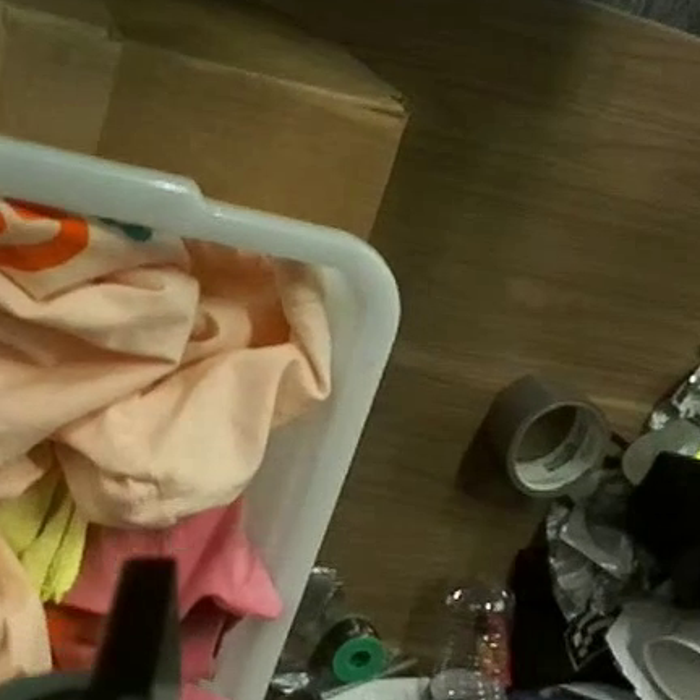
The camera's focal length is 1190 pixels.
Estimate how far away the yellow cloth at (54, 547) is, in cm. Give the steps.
Real size ≈ 4.4 cm
Opposite edges: (21, 493), (75, 579)
Size in the image = √((75 - 21)² + (579 - 493)²) = 102 px
Distance from the camera = focal length · real size / size in the image = 1190 · 4.4 / 102 = 51.3 cm
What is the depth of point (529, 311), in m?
0.92
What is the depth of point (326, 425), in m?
0.50
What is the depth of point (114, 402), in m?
0.47
